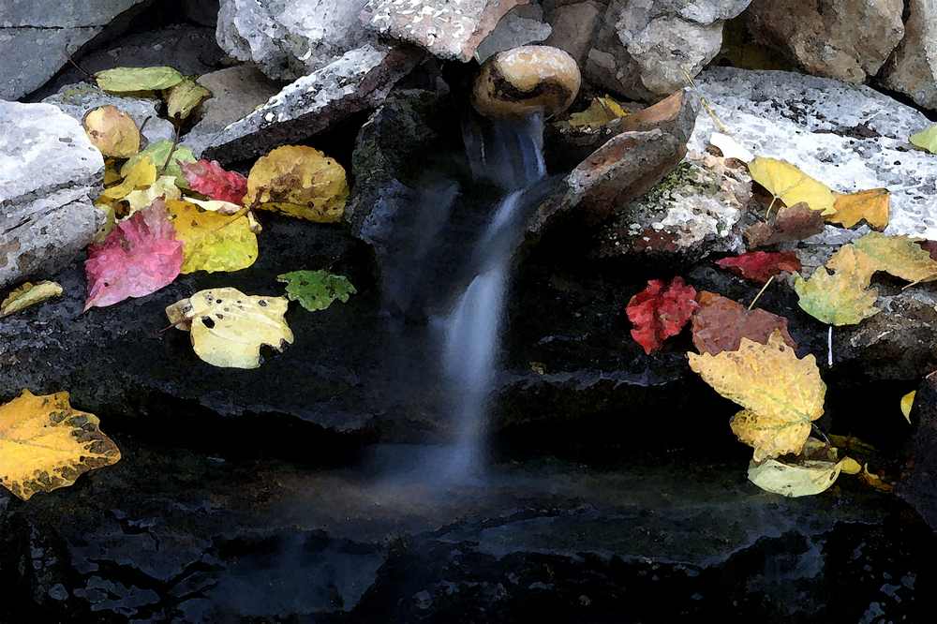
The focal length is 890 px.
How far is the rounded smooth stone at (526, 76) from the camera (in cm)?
256.1
